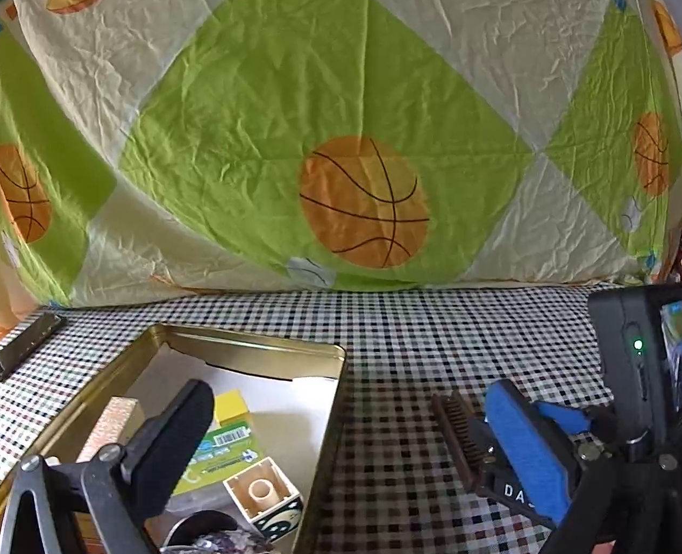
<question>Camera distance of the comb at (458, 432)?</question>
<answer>Approximately 214 mm.</answer>
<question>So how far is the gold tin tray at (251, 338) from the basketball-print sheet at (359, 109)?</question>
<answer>Approximately 261 mm.</answer>
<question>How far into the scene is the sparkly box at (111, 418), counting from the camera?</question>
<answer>Approximately 173 mm.</answer>
